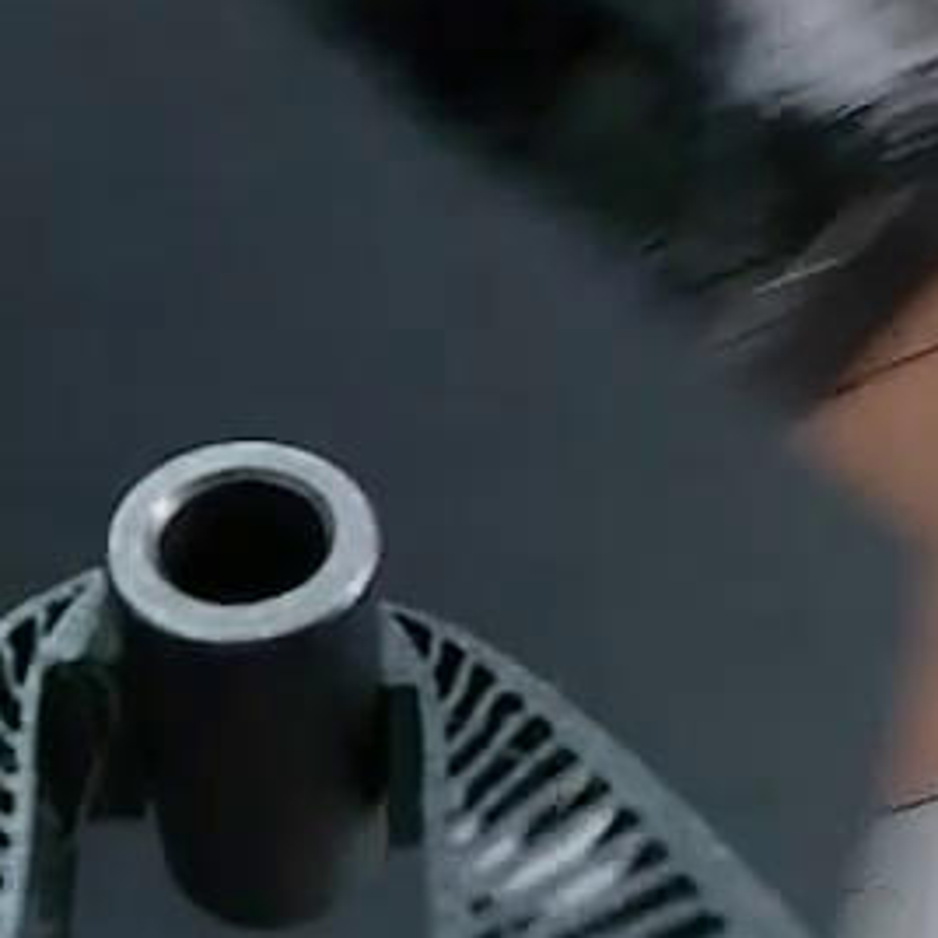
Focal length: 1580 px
How long is the sleeve at 253,719, measured along its longest visible side? Measure in centimeters.
close to 4.0cm
The sleeve at 253,719 less wide than 3.7cm? Return a boolean.
true
Please report the distance between the lens and the sleeve at 253,719. Measure in centimeters.
I'd estimate 11.5cm.
